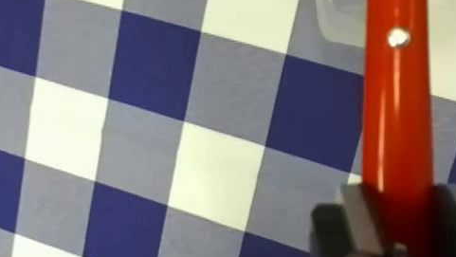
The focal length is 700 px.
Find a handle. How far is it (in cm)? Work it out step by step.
Position in the image: (396, 158)
Endpoints: (364, 134), (430, 134)
Size in pixels = 430 − 364 = 66 px
True size ≈ 1.6 cm
Distance from the camera = focal length × true size / size in pixels = 700 × 1.6 / 66 = 17.0 cm
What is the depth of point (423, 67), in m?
0.173
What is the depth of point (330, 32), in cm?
29.8
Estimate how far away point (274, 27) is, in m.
0.305
